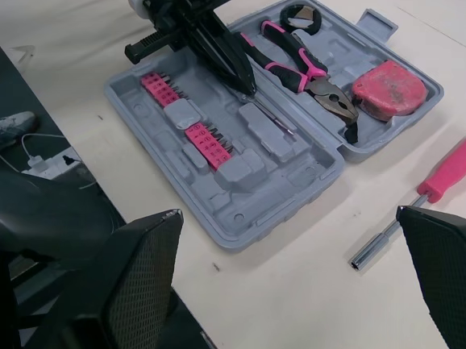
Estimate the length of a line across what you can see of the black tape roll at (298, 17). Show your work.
True span ≈ 4.6 cm
Endpoints: (280, 15), (321, 21)
Apparent span = √((321 - 280)² + (21 - 15)²) = 41 px
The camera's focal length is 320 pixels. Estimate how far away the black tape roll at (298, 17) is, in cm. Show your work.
Depth = focal length · true span / apparent span = 320 · 4.6 / 41 = 35.9 cm
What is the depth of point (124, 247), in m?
0.070
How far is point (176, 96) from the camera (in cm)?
28.3
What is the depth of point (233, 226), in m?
0.231
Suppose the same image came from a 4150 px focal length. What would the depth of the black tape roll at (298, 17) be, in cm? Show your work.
Depth = focal length · true span / apparent span = 4150 · 4.6 / 41 = 465.6 cm
